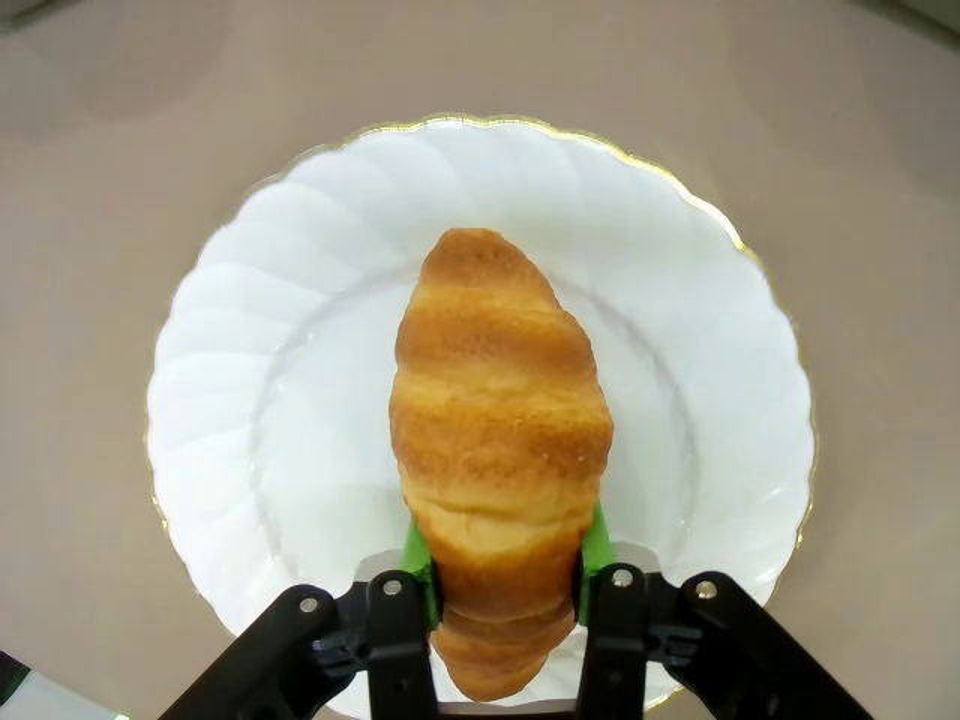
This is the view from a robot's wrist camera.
Q: Estimate the bread at x=501, y=426's real width, not how big it looks in the image. Use cm. Digits only.
A: 4.9
Q: What's the range from the camera to the bread at x=501, y=426, in cm? Digits only.
A: 11.1
